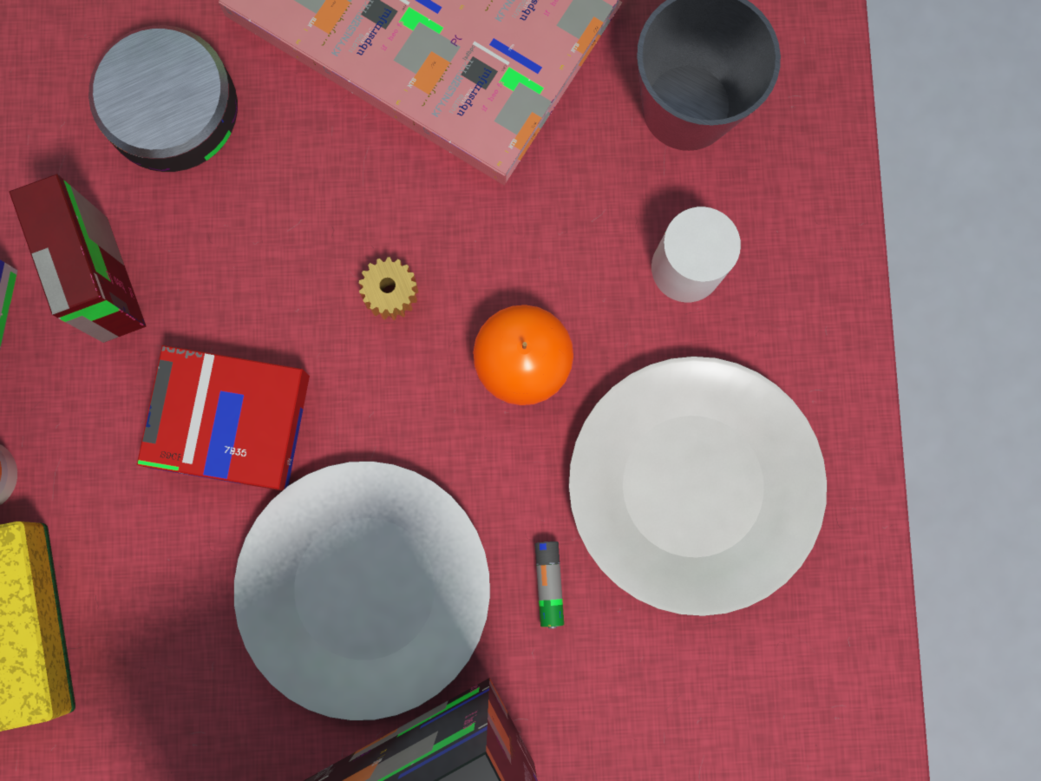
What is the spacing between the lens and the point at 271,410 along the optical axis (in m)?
0.707

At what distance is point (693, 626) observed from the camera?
28.50 inches

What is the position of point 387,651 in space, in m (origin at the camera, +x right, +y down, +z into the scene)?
(-0.079, 0.156, 0.714)

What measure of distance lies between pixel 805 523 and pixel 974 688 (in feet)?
2.399

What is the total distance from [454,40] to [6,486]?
1.263 feet

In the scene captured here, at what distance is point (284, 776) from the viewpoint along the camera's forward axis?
27.83 inches

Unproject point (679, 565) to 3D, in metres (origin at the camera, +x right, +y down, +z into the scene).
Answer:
(0.096, 0.105, 0.722)

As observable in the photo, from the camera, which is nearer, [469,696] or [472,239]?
[469,696]

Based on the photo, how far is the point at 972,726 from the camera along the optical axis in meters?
1.313

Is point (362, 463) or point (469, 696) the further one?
point (362, 463)

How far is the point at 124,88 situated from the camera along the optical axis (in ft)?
2.383

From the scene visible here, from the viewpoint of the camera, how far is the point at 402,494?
0.718m

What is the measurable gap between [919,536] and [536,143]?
2.596 feet

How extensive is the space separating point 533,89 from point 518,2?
5.8 centimetres

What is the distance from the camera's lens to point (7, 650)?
674 millimetres

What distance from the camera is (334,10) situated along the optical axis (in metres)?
0.751

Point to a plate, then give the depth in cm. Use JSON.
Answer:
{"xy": [697, 486], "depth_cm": 73.1}
